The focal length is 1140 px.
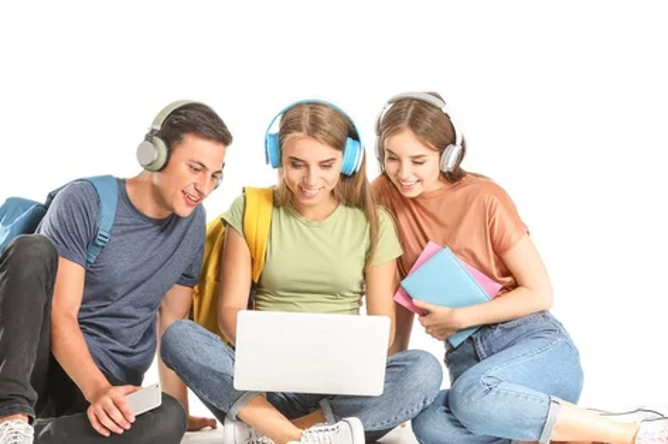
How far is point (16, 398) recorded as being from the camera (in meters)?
2.80

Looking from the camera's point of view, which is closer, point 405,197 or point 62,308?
point 62,308

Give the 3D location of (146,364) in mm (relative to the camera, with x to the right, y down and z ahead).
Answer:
(-576, 437, 3495)

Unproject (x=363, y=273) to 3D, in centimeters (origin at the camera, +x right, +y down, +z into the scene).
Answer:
(9, 16, 356)

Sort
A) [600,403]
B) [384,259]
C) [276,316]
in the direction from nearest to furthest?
1. [276,316]
2. [384,259]
3. [600,403]

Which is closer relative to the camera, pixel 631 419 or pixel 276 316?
pixel 276 316

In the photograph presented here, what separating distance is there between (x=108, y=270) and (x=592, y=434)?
1.51m

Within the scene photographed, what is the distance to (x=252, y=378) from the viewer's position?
3061 mm

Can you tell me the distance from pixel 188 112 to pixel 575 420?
4.78 ft

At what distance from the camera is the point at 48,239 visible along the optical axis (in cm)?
298

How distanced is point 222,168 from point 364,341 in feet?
2.40

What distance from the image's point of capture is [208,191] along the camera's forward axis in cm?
337

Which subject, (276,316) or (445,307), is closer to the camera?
(276,316)

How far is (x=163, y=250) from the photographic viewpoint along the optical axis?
3.44 metres

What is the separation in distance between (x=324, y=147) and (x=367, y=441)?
93cm

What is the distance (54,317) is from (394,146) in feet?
3.85

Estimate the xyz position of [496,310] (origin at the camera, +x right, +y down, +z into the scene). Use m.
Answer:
(0.50, 0.27, 3.55)

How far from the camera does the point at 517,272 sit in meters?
3.64

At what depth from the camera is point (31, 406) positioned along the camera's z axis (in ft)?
9.31

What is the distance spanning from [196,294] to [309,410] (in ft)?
1.75

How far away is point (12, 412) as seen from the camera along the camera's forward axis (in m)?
2.78

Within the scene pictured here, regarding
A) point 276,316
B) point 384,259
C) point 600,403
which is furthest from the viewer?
point 600,403

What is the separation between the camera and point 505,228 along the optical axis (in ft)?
11.9
